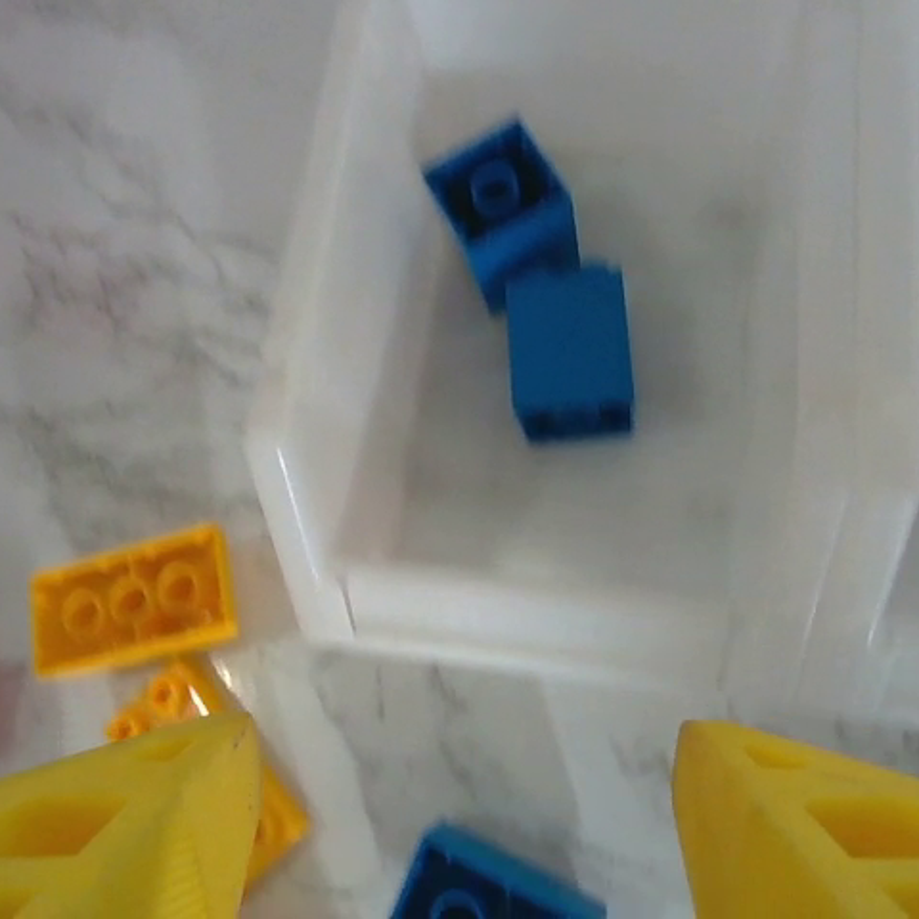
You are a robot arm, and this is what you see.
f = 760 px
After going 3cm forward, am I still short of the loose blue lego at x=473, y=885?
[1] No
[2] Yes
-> [2]
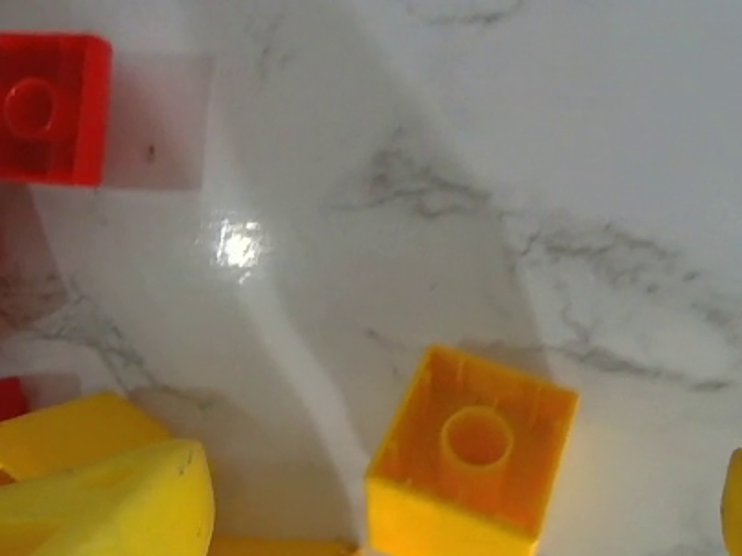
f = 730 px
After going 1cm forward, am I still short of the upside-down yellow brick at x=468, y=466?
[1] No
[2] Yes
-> [2]
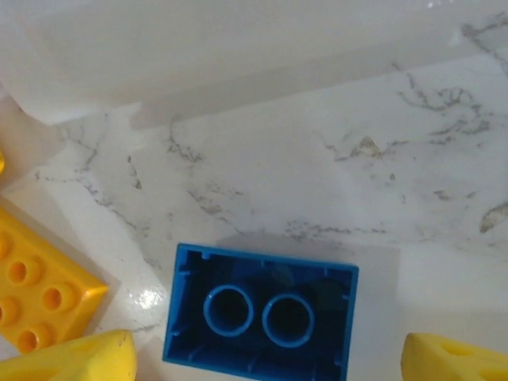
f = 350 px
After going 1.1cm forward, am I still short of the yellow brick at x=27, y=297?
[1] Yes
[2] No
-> [1]
